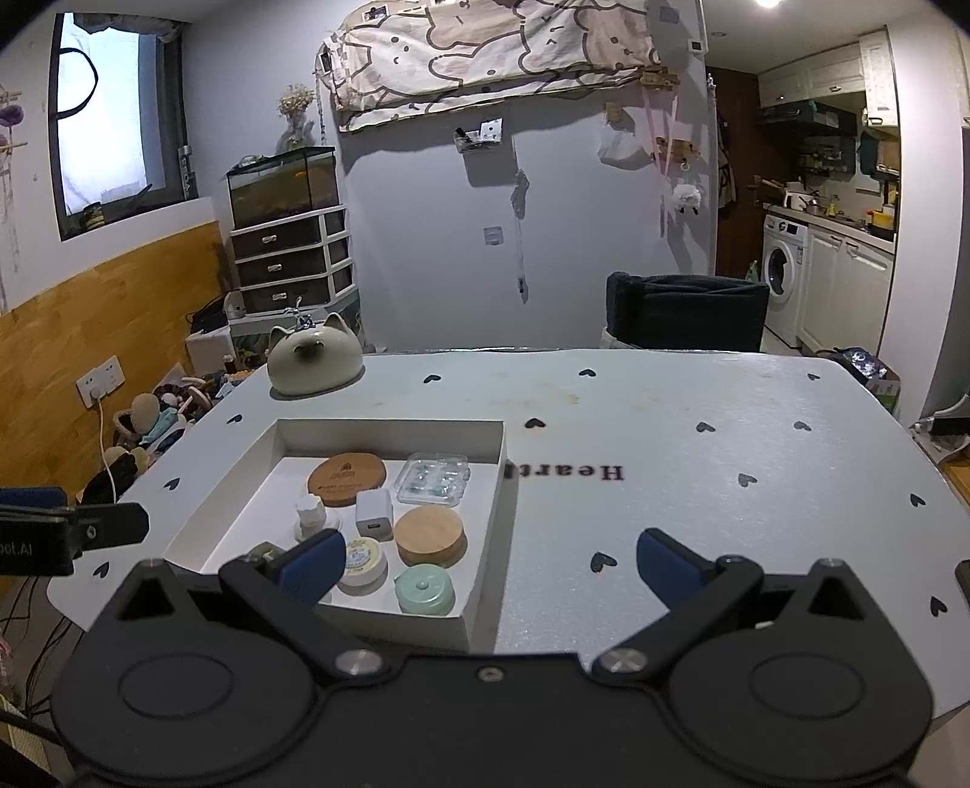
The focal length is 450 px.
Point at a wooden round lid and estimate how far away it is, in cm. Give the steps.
Position in the image: (429, 534)
Endpoints: (393, 534), (464, 534)
Size in pixels = 464 - 393 = 71 px
Real size ≈ 6.8 cm
Depth = focal length * real size / size in pixels = 450 * 6.8 / 71 = 43.1 cm
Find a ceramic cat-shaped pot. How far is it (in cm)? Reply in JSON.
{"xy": [321, 357], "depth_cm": 71.3}
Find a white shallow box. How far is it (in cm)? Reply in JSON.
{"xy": [247, 510], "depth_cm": 48.3}
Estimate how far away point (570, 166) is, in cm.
113.5
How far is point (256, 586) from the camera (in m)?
0.072
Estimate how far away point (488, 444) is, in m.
0.534
